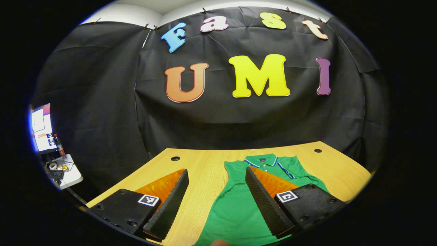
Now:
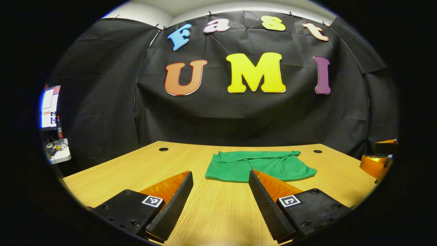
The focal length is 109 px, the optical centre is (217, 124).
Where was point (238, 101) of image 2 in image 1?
[243, 106]
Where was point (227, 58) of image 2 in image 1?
[230, 60]
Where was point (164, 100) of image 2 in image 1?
[167, 108]
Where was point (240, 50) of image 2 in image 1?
[242, 51]
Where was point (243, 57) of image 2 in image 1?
[247, 59]
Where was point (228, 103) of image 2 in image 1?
[234, 107]
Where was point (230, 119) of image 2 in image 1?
[237, 125]
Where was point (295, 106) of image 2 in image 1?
[298, 108]
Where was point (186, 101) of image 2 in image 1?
[191, 108]
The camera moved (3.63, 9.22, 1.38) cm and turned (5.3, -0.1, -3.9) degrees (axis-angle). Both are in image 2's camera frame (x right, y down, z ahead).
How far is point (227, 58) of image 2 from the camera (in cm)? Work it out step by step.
Same point in image 1: (230, 60)
Lens distortion: too large to triangulate
Estimated depth ≈ 55.0 cm
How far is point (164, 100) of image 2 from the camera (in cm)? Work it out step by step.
Same point in image 1: (167, 108)
Lens distortion: too large to triangulate
Estimated depth ≈ 61.6 cm
